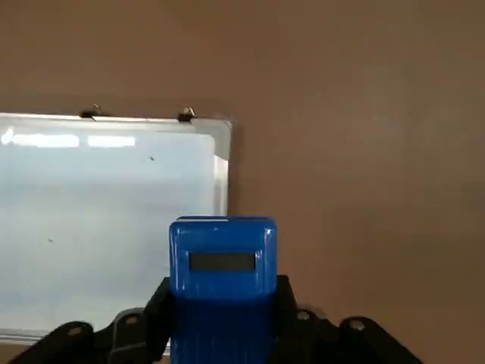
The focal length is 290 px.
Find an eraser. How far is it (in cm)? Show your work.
Location: (222, 262)
Edges: (171, 290), (275, 290)
Size in the image = 275 - 171 = 104 px
Physical size ≈ 4.7 cm
Depth = focal length × physical size / size in the image = 290 × 4.7 / 104 = 13.1 cm
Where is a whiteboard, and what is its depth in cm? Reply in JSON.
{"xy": [107, 220], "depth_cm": 36.1}
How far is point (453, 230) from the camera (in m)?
0.345
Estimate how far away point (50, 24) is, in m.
0.351
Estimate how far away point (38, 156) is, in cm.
35.7
